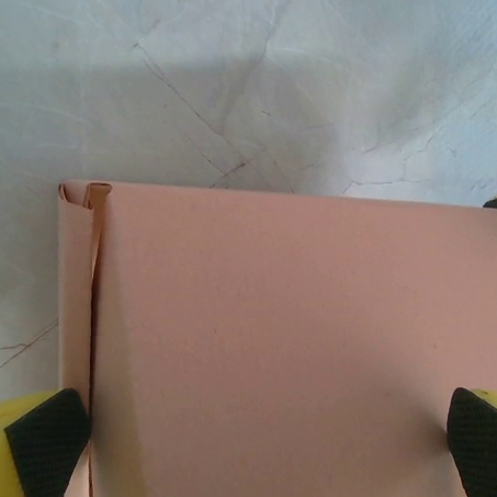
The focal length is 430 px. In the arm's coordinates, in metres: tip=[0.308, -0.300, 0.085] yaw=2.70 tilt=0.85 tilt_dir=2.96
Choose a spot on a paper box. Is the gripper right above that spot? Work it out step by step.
Paper box: pixel (271, 349)
Going straight down, the gripper lands at: (262, 412)
Offset right in the picture ≈ -0.002 m
Offset up in the picture ≈ 0.018 m
Picture right, in the arm's axes = (cos(yaw), sin(yaw)) = (cos(2.70), sin(2.70)) = (-0.904, 0.427)
Picture up, in the arm's axes = (-sin(yaw), cos(yaw)) = (-0.427, -0.904)
Move = offset right × picture right + offset up × picture up = -0.002 × (-0.904, 0.427) + 0.018 × (-0.427, -0.904) = (-0.006, -0.017) m
Target = tip + move = (0.308, -0.300) + (-0.006, -0.017) = (0.302, -0.317) m
Distance to move = √((-0.006)² + (-0.017)²) = 0.018 m
Lined up (within 0.02 m)? 0.018 < 0.02, so yes
